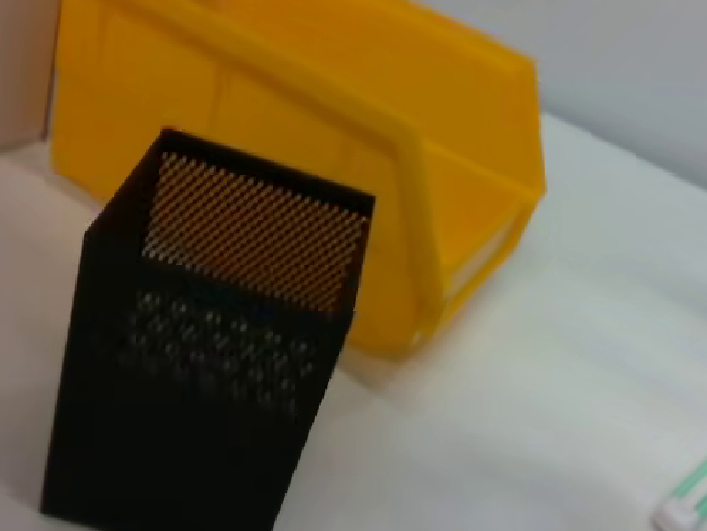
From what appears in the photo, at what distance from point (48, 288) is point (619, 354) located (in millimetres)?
287

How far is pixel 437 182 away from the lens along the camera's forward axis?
18.21 inches

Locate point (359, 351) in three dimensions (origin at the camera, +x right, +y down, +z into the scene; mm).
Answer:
(3, 39, 397)

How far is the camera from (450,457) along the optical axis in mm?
360

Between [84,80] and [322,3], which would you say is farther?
[322,3]

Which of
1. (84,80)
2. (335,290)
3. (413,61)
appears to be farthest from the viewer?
(413,61)

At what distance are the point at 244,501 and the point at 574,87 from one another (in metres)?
0.544

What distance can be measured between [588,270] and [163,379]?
1.131 ft

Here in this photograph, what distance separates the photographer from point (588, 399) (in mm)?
420

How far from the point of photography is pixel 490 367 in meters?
0.418

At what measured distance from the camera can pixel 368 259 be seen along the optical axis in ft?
1.173

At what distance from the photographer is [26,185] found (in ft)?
1.379

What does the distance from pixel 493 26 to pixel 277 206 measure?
19.46 inches

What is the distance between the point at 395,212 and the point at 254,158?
7.6 cm

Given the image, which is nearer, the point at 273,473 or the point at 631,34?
the point at 273,473

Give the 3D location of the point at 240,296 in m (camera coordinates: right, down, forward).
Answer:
(-0.029, 0.008, 0.223)

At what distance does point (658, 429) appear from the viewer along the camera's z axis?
41.8 cm

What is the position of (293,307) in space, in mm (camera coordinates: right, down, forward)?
(-16, 11, 224)

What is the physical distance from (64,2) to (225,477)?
0.744 ft

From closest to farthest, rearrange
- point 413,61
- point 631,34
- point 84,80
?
point 84,80 → point 413,61 → point 631,34

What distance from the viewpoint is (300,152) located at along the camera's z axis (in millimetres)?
347

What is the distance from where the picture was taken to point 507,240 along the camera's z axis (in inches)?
18.00

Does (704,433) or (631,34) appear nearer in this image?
(704,433)
